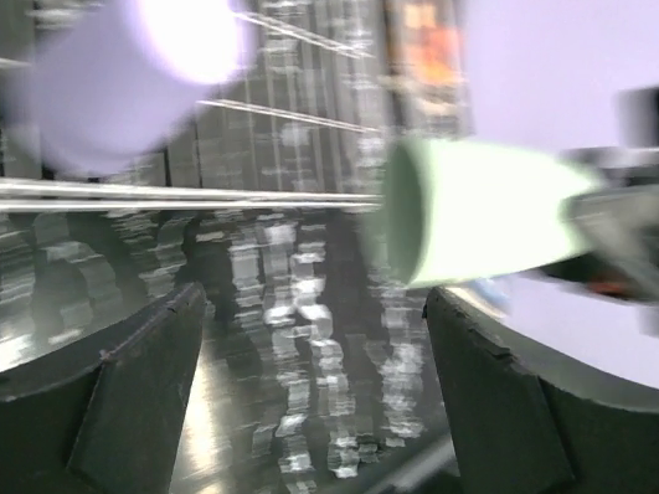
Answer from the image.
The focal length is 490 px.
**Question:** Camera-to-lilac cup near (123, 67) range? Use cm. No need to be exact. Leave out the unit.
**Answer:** 21

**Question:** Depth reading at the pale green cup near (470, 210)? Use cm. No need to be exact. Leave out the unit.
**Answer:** 22

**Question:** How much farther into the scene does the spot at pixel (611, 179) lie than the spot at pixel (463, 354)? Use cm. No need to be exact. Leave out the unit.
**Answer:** 20

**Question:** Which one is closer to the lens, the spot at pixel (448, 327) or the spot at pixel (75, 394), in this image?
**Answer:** spot at pixel (75, 394)

